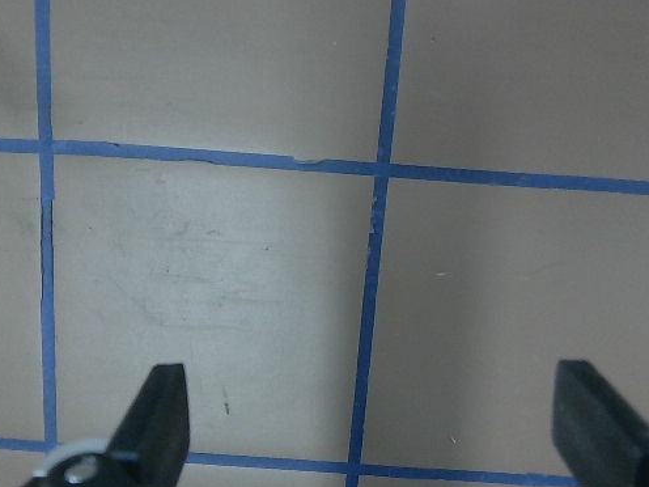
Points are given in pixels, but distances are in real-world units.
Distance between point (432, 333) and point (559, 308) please ~9.6 cm
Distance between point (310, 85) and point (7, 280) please ~26.7 cm
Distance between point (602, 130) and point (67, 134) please ~37.7 cm
